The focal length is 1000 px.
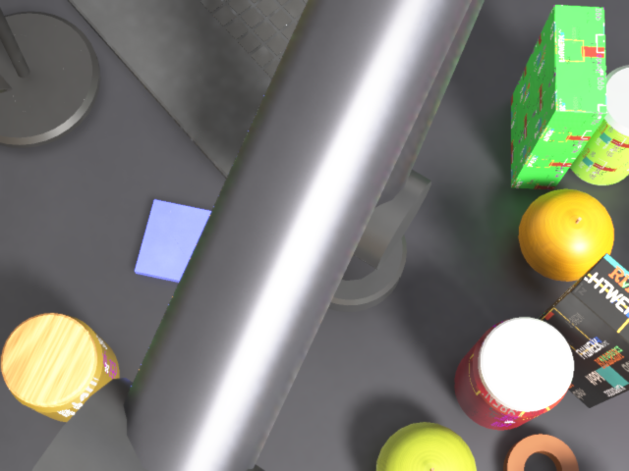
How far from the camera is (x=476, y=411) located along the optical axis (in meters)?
0.81

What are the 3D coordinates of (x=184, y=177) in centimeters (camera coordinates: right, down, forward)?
(-12.0, -5.4, 92.2)

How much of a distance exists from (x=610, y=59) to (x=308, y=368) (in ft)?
1.37

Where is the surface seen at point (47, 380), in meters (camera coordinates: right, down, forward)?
(-0.206, 0.112, 0.770)

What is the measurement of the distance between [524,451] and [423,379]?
0.10 m

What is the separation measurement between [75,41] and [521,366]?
513 millimetres

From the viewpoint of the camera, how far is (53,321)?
0.78 meters

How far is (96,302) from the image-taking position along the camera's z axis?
0.89 meters

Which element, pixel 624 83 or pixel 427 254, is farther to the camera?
pixel 427 254

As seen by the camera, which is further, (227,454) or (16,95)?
(16,95)

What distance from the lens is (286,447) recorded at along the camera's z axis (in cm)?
85.1

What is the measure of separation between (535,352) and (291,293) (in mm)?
418

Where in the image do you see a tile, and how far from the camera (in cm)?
(170, 239), 89.5 cm

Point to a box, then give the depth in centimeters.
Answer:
(558, 97), 75.6 centimeters

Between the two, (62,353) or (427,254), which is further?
(427,254)

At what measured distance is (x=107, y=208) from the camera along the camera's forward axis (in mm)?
913

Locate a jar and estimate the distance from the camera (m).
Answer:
(513,373), 0.743 m

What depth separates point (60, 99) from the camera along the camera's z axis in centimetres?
92.4

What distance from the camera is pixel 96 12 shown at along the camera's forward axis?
957mm

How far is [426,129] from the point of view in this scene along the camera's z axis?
634mm
